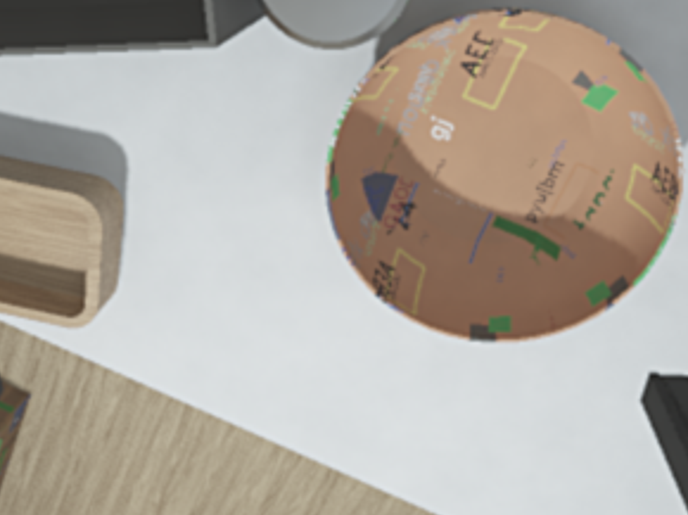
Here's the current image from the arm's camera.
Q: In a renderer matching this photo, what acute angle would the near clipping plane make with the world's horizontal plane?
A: ~26 degrees.
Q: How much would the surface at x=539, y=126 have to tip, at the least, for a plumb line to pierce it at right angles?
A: ~0 degrees.
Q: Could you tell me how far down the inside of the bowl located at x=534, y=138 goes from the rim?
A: ~6.0 centimetres.
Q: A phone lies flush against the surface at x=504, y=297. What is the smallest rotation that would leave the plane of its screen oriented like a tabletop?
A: ~64 degrees.
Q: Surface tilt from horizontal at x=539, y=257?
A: ~45 degrees.
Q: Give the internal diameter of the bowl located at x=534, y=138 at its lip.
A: ~16.6 centimetres.
